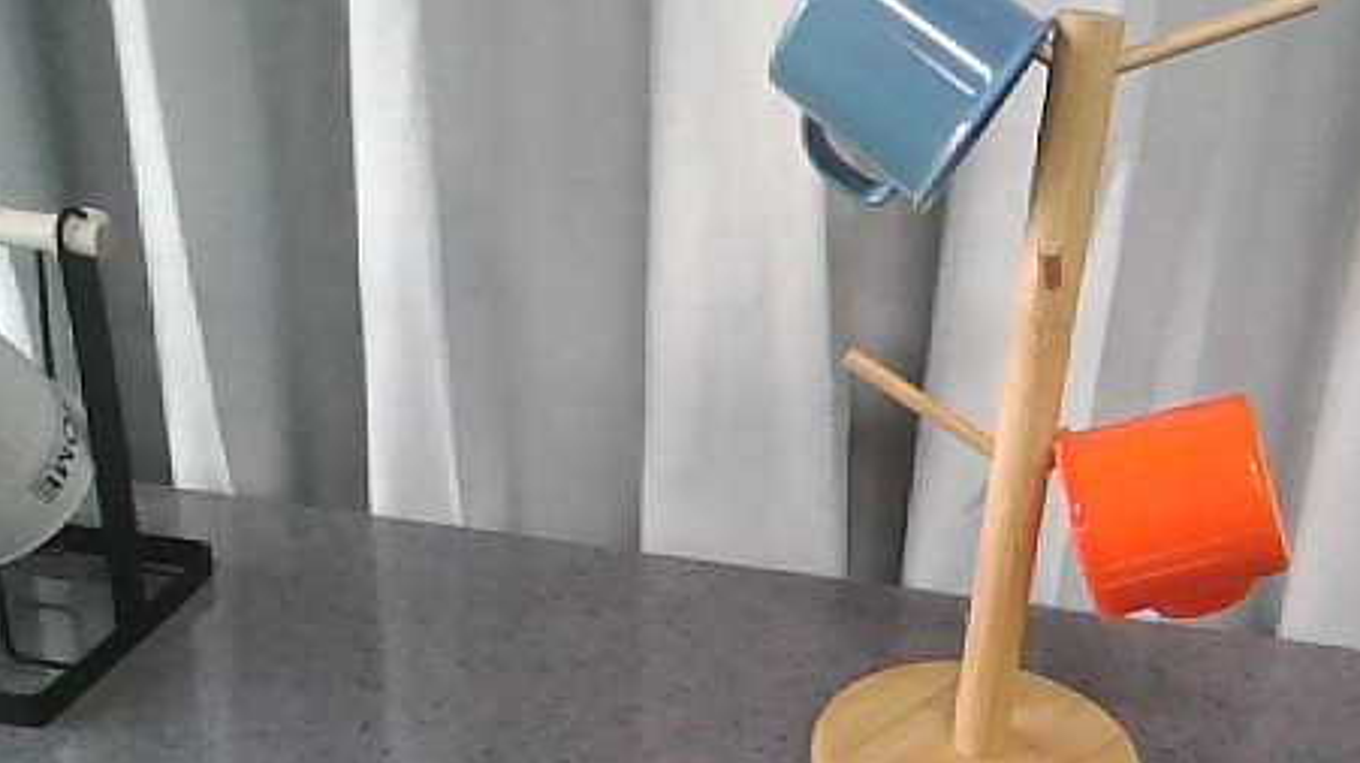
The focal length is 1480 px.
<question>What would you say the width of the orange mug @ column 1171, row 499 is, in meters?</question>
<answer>approximately 0.066 meters</answer>
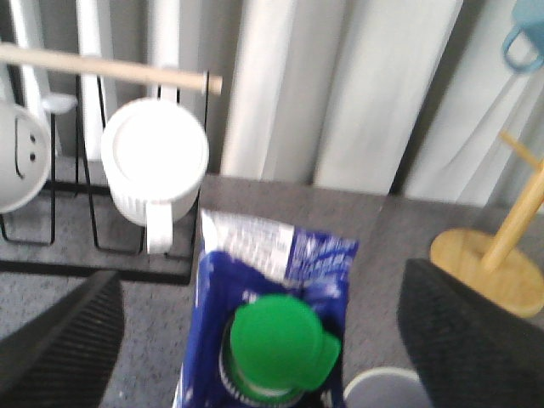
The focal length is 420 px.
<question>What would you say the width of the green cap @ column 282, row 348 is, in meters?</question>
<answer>approximately 0.037 meters</answer>
